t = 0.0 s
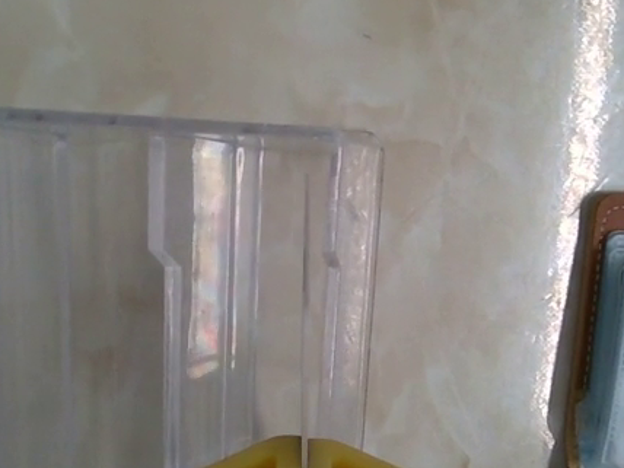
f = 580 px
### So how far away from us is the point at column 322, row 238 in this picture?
approximately 157mm

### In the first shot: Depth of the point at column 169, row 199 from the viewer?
approximately 153mm

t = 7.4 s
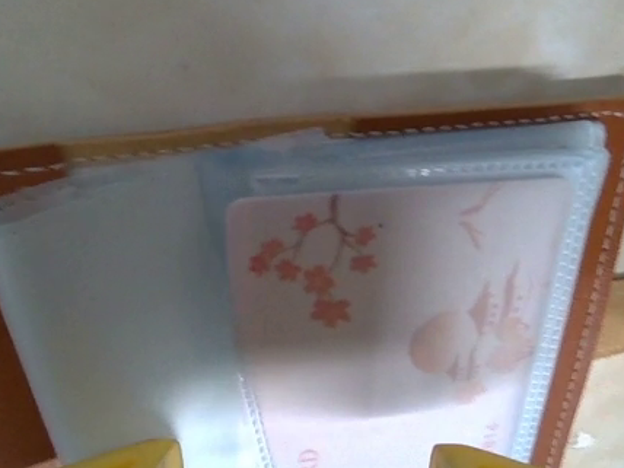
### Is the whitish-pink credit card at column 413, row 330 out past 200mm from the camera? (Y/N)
N

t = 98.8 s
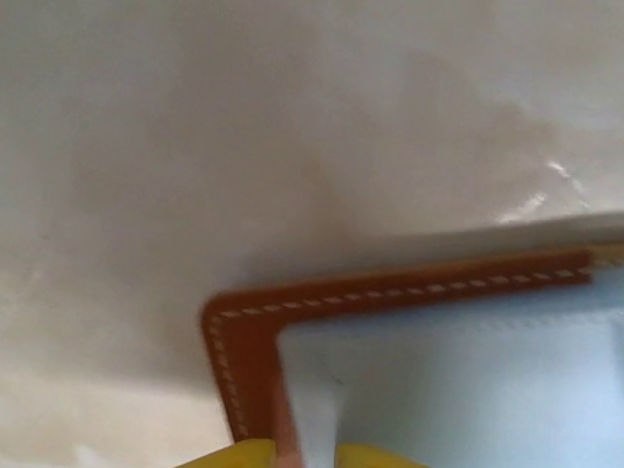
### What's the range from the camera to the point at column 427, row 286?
approximately 88mm

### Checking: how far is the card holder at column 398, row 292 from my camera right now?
approximately 89mm

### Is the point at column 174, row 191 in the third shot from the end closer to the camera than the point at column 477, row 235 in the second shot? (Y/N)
N

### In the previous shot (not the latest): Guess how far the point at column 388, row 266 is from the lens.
approximately 90mm

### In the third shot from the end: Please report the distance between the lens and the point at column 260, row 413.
approximately 163mm

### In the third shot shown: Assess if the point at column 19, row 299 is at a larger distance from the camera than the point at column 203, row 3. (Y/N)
Y

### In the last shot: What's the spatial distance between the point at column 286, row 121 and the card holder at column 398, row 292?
approximately 31mm

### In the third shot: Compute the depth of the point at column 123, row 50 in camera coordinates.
approximately 77mm

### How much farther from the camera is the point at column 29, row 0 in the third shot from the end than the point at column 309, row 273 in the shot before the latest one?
57mm

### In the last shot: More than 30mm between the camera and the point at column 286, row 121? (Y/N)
Y

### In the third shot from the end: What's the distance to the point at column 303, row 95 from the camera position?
approximately 153mm

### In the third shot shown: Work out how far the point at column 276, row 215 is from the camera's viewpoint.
approximately 86mm

